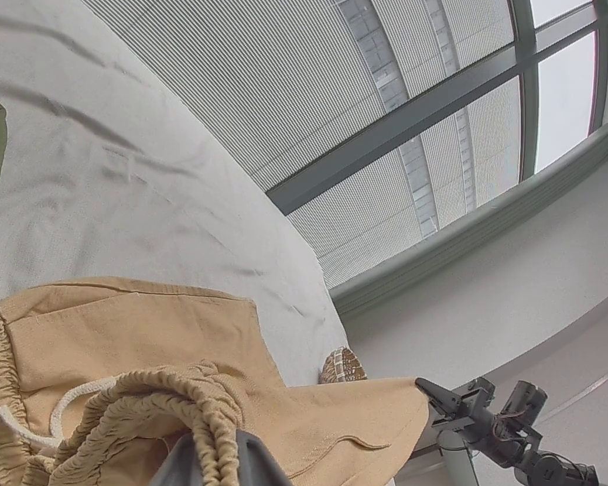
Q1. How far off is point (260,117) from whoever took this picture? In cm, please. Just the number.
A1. 126.4

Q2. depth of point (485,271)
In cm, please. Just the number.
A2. 205.2

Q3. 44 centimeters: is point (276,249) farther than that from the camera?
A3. Yes.

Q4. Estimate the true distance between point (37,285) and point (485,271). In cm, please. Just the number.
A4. 239.3

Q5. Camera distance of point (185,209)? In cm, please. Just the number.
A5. 50.6

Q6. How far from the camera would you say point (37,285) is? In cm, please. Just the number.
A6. 18.2

